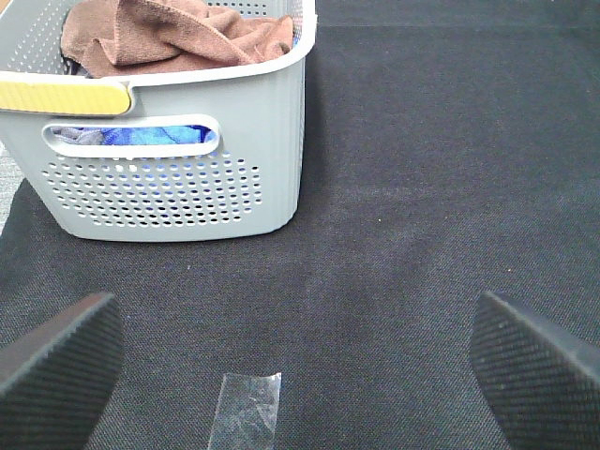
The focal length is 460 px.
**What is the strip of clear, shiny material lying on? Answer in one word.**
Cloth

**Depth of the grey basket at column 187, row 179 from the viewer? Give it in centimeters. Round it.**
Looks like 37 cm.

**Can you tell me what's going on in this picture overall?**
A light grey plastic container with small holes and a yellow handle sits at the upper left on a dark cloth surface, holding brown and blue fabric. A strip of clear, shiny material lies on the cloth near the bottom, and two dark ridged gripper fingers reach in from the lower left and right. Most of the cloth on the right is empty.

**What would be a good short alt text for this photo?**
Laundry basket on dark cloth

